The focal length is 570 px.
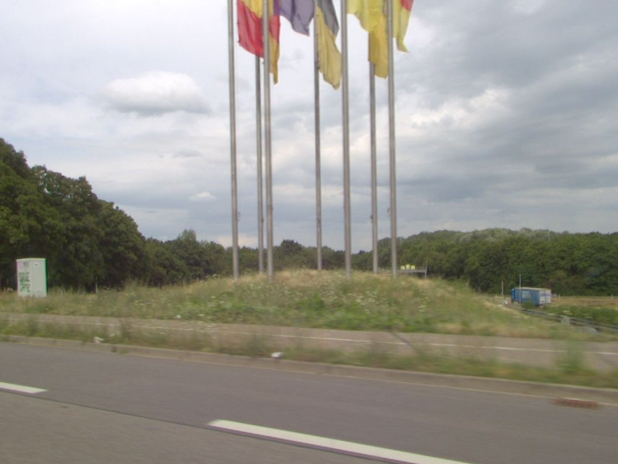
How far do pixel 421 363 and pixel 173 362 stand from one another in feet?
14.5

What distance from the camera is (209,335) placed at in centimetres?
1116

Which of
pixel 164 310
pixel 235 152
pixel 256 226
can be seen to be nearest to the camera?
pixel 164 310

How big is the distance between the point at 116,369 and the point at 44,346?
3856mm

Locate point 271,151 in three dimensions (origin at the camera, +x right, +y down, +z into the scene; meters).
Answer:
(-1.75, -3.43, 25.97)

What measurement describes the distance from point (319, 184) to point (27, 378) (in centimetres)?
2604

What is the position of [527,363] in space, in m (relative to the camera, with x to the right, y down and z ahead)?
(3.20, 1.86, 8.49)

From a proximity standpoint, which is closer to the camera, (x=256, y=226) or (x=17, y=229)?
(x=256, y=226)

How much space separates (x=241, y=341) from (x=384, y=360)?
8.65 ft

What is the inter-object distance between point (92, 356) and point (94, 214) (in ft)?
155

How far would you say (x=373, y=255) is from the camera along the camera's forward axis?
3149 centimetres

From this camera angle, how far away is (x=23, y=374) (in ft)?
28.2

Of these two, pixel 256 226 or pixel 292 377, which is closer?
pixel 292 377

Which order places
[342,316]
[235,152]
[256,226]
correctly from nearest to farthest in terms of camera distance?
[342,316] → [235,152] → [256,226]

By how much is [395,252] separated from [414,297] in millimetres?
5406

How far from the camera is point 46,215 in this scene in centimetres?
4237

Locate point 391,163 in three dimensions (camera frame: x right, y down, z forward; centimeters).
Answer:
(399, -316, 2830)

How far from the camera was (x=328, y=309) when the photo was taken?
17522 mm

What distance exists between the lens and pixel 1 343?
12.7 m

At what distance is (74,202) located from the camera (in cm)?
5316

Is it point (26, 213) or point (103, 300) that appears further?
point (26, 213)

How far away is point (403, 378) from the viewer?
333 inches

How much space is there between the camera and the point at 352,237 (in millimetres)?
25197
